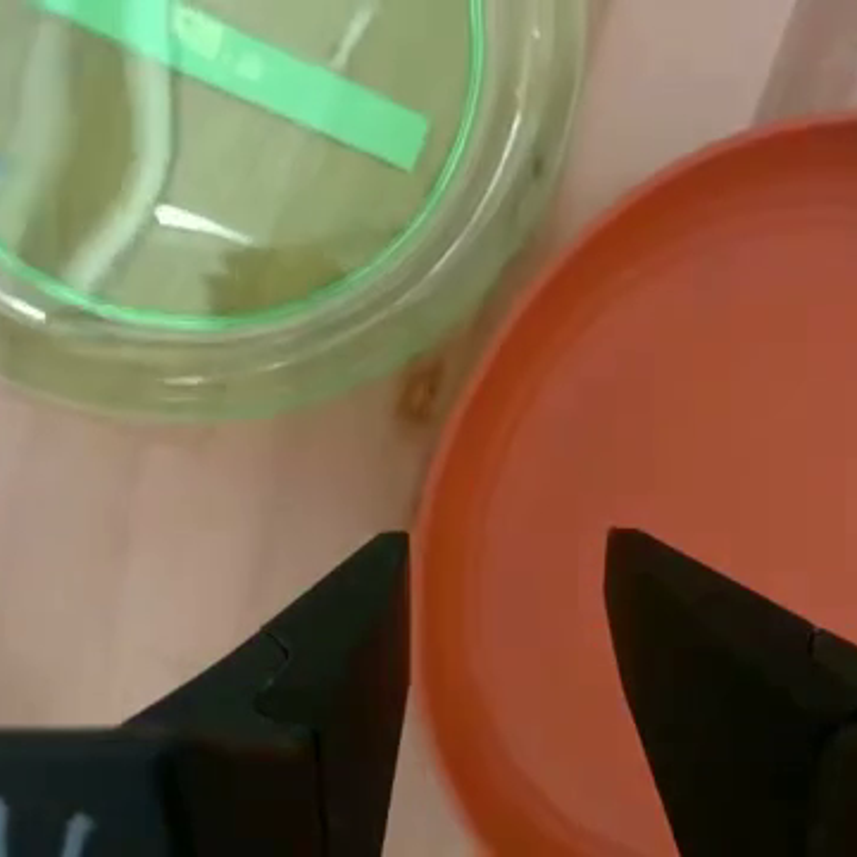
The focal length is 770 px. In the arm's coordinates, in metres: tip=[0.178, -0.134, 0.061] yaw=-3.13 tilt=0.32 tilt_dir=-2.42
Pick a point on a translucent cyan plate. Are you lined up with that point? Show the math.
Translucent cyan plate: pixel (184, 201)
Going straight down, the gripper lands at: (401, 477)
Gap right in the image ≈ -0.045 m
Gap up in the image ≈ 0.061 m
Image right, in the arm's axes = (cos(yaw), sin(yaw)) = (cos(-3.13), sin(-3.13)) = (-1.000, -0.012)
Image up, in the arm's axes = (-sin(yaw), cos(yaw)) = (0.012, -1.000)
Move = gap right × image right + gap up × image up = -0.045 × (-1.000, -0.012) + 0.061 × (0.012, -1.000) = (0.046, -0.060) m
Goal = tip + move = (0.178, -0.134) + (0.046, -0.060) = (0.224, -0.194) m
Distance to move = √(0.046² + (-0.060)²) = 0.076 m
Lined up (within 0.02 m)? 0.076 ≥ 0.02, so no
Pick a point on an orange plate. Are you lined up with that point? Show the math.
Orange plate: pixel (836, 377)
Going straight down, the gripper lands at: (401, 477)
Gap right in the image ≈ 0.109 m
Gap up in the image ≈ 0.022 m
Image right, in the arm's axes = (cos(yaw), sin(yaw)) = (cos(-3.13), sin(-3.13)) = (-1.000, -0.012)
Image up, in the arm's axes = (-sin(yaw), cos(yaw)) = (0.012, -1.000)
Move = gap right × image right + gap up × image up = 0.109 × (-1.000, -0.012) + 0.022 × (0.012, -1.000) = (-0.109, -0.023) m
Goal = tip + move = (0.178, -0.134) + (-0.109, -0.023) = (0.069, -0.157) m
Distance to move = √((-0.109)² + (-0.023)²) = 0.111 m
Lined up (within 0.02 m)? 0.111 ≥ 0.02, so no
